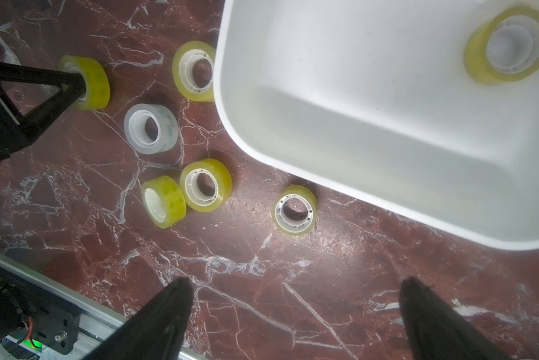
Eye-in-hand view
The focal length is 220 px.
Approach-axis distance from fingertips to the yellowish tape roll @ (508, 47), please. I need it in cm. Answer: 12.4 cm
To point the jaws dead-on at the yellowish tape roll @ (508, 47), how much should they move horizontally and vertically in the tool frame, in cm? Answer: right 16.0 cm, then up 8.5 cm
